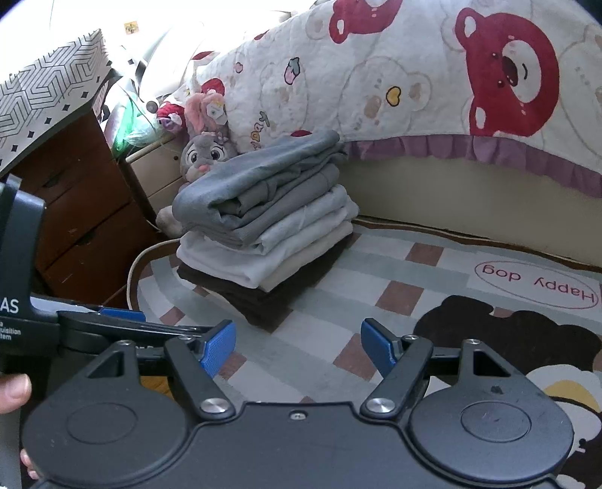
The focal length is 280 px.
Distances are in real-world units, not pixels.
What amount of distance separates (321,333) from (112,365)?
1.335ft

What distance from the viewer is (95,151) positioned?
0.522 m

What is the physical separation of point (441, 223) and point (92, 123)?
0.870 metres

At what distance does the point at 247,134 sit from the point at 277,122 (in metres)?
0.151

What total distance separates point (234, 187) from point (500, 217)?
497 mm

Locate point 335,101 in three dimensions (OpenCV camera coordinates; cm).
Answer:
(7.7, -35.1, 55.1)

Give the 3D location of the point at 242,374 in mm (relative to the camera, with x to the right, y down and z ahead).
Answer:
(-97, 190, 426)

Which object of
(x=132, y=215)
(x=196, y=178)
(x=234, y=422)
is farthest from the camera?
(x=196, y=178)

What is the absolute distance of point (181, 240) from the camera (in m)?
0.521

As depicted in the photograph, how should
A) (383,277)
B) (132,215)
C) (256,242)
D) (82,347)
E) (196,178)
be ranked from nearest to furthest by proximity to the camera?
(82,347) → (256,242) → (383,277) → (132,215) → (196,178)

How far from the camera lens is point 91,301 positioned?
0.609 metres

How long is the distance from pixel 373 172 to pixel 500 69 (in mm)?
378

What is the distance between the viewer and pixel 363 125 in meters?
0.541

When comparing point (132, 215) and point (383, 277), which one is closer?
point (383, 277)

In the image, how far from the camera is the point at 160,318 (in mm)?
621

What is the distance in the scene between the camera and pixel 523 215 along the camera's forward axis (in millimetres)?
408

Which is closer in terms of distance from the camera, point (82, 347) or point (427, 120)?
point (82, 347)

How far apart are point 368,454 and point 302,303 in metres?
0.486

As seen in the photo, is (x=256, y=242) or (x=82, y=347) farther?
(x=256, y=242)

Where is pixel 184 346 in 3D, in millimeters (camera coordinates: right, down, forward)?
(-38, 29, 83)

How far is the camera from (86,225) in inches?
22.03

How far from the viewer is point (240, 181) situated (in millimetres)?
393

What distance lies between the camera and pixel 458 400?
0.175ft
